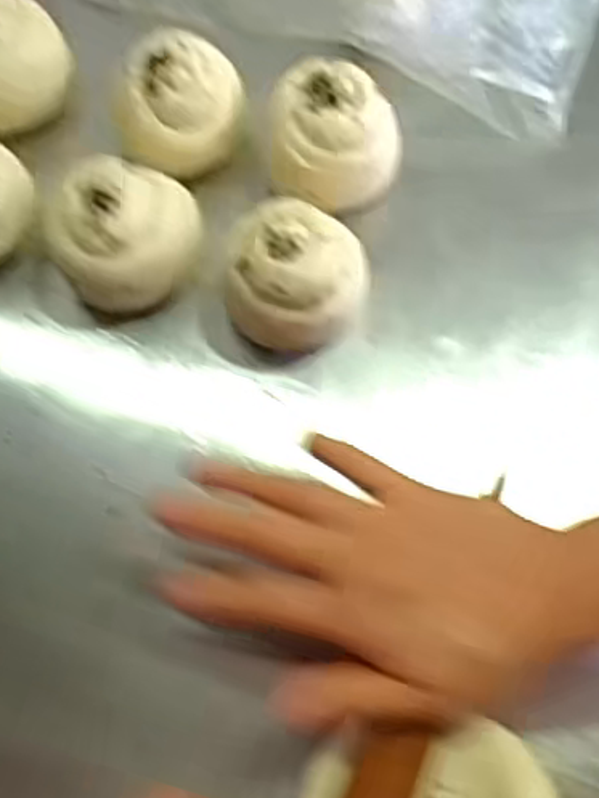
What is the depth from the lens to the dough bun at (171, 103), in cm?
51.0
